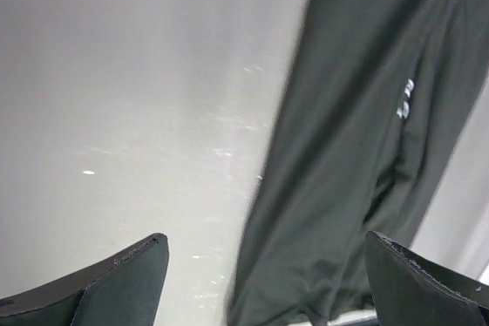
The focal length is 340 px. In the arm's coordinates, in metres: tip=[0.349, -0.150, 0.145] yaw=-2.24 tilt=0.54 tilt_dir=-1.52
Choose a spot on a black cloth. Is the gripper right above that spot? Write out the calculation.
Black cloth: pixel (356, 166)
Going straight down, the gripper lands at: (195, 142)
Gap right in the picture ≈ 0.146 m
Gap up in the picture ≈ -0.044 m
Picture right, in the arm's axes = (cos(yaw), sin(yaw)) = (cos(-2.24), sin(-2.24)) = (-0.620, -0.784)
Picture up, in the arm's axes = (-sin(yaw), cos(yaw)) = (0.784, -0.620)
Move = gap right × picture right + gap up × picture up = 0.146 × (-0.620, -0.784) + (-0.044) × (0.784, -0.620) = (-0.125, -0.087) m
New position = tip + move = (0.349, -0.150) + (-0.125, -0.087) = (0.224, -0.237) m
Distance to move = √((-0.125)² + (-0.087)²) = 0.152 m
Lined up (within 0.02 m)? 0.152 ≥ 0.02, so no
